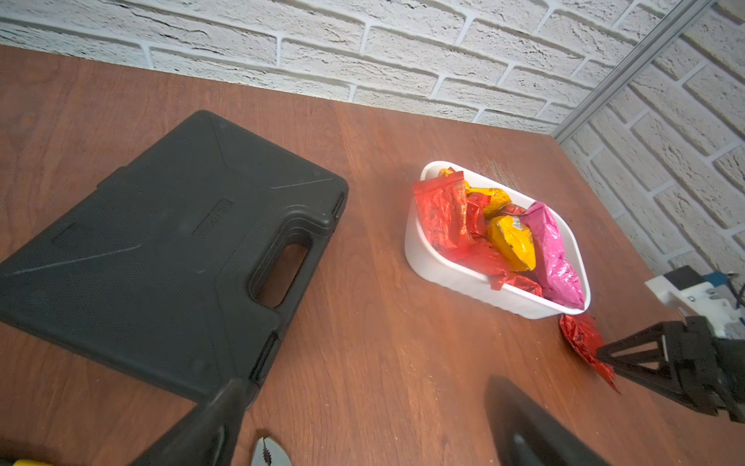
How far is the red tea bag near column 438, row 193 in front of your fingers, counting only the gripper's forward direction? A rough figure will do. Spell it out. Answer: Twenty-one centimetres
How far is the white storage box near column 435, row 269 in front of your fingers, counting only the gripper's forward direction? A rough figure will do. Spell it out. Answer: Twenty centimetres
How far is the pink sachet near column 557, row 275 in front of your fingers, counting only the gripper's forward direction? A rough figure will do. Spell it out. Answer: Eighteen centimetres
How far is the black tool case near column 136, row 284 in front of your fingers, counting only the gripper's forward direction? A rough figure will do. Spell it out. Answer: Nine centimetres
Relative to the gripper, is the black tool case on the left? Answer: Yep
